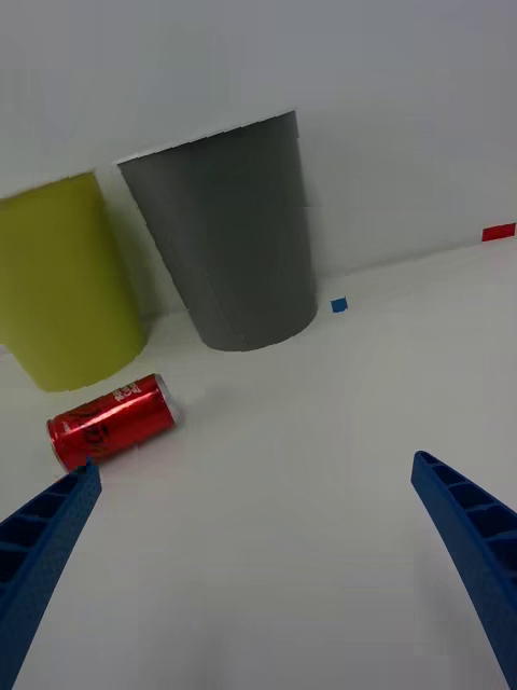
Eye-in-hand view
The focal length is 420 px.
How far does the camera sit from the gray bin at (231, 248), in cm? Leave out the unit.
42.3

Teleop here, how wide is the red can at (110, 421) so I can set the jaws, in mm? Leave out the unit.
51

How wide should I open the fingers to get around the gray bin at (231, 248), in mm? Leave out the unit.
171

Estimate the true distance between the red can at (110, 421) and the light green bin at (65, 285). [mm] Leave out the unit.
187

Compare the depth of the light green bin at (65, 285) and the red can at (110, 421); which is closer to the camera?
red can

